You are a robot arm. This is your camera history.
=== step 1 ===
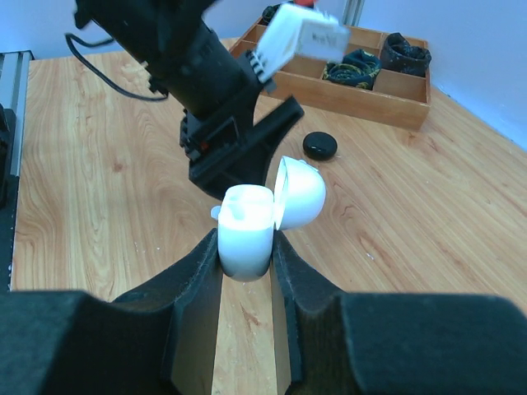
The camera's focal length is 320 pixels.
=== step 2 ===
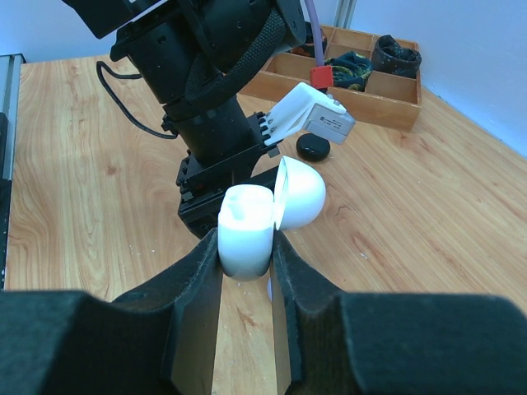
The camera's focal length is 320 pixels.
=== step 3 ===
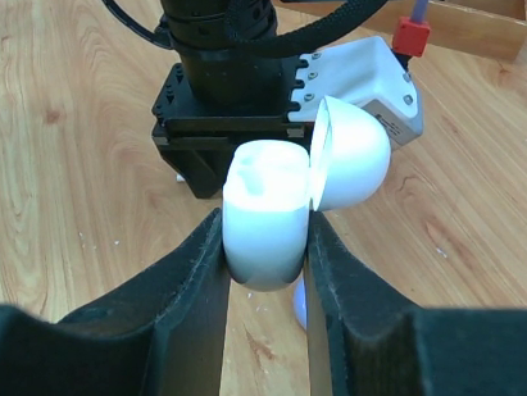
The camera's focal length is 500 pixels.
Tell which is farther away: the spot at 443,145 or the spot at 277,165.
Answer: the spot at 443,145
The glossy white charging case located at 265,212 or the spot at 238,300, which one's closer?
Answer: the glossy white charging case located at 265,212
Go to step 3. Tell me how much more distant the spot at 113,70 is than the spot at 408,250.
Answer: approximately 4.2 inches
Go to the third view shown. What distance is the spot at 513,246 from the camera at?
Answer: approximately 14.4 inches
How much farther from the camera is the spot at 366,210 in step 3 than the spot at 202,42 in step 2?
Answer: 6.8 inches
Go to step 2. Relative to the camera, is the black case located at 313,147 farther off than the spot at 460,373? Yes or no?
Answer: yes
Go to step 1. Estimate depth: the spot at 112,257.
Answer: approximately 13.1 inches
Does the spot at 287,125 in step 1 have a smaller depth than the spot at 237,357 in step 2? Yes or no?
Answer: yes
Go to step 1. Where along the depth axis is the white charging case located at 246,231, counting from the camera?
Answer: approximately 4.2 inches
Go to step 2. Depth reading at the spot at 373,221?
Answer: approximately 15.4 inches
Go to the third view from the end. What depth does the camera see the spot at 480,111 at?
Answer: approximately 23.0 inches
